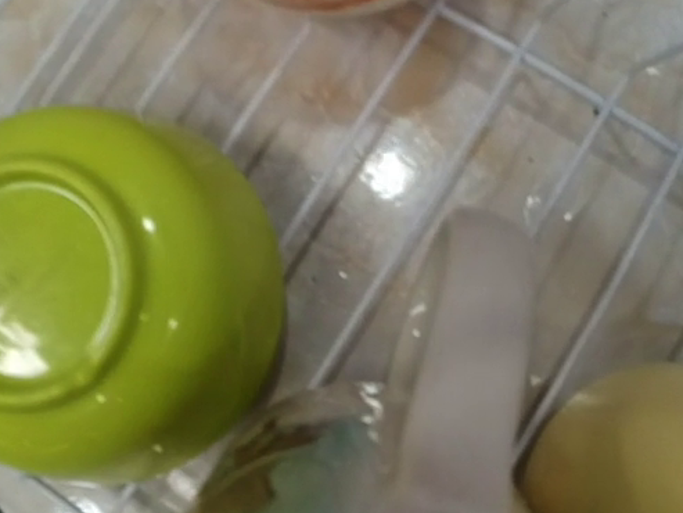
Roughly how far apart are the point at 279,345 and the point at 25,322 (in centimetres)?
7.9

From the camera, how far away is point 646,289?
221 mm

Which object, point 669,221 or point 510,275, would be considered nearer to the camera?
point 510,275

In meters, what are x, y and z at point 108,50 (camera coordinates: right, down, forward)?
(-0.083, -0.074, 0.240)

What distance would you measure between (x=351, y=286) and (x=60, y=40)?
0.139 metres

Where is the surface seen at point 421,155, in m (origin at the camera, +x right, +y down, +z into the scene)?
(0.026, -0.033, 0.231)

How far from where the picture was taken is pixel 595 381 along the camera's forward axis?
0.199m

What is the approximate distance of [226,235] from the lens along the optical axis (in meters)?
0.170

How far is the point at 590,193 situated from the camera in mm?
227

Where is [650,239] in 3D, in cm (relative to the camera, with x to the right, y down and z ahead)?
(10.2, -0.6, 22.4)

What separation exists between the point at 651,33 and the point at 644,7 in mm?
10

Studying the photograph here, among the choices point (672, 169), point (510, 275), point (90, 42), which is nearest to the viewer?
point (510, 275)

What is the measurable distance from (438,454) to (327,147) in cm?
15.0

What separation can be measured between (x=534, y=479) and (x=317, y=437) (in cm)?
8.0

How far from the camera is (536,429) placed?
0.212 meters

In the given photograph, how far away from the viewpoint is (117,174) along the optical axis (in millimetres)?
159

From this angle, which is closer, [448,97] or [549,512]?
[549,512]

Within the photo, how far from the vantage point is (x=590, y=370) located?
218 mm

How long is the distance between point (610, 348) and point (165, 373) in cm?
14.1

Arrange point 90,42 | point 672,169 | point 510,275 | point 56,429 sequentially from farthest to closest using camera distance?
point 90,42 > point 672,169 > point 56,429 > point 510,275

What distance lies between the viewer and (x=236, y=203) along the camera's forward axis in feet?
0.593

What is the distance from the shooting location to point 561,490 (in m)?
0.160

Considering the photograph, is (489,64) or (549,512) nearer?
(549,512)
